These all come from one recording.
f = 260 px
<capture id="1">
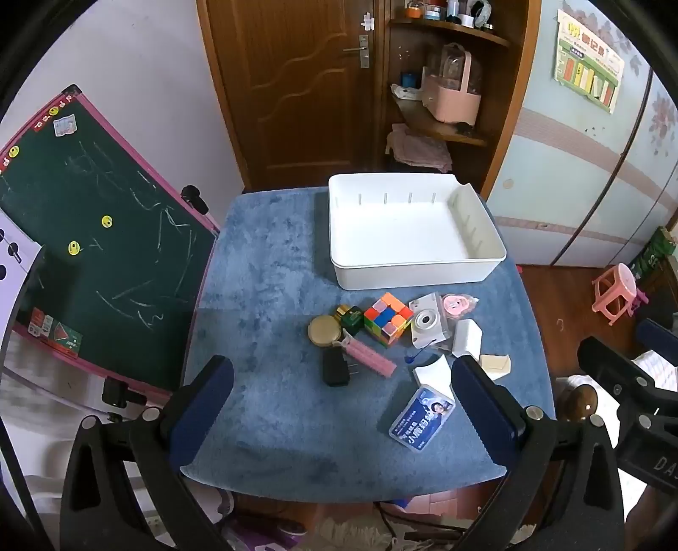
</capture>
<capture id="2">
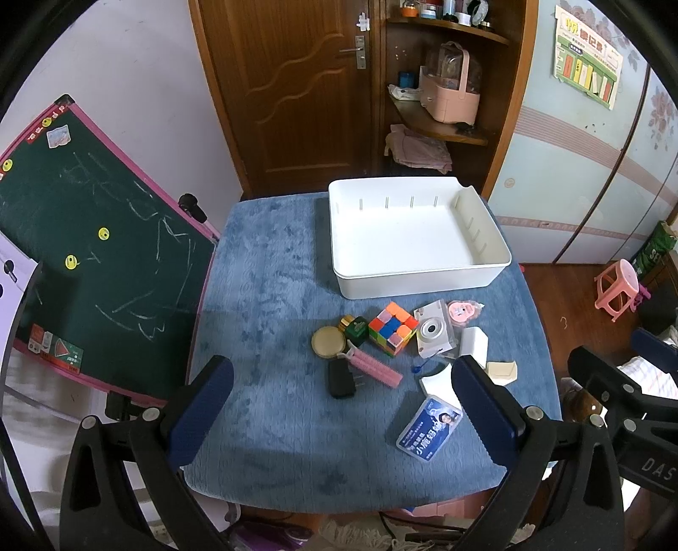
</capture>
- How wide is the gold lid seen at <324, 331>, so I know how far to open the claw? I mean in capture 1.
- 5.4 centimetres
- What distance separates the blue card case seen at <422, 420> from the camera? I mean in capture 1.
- 30.4 centimetres
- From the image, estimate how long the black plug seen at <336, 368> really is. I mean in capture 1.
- 6.1 centimetres
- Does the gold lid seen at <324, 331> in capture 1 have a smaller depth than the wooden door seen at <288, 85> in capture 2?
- yep
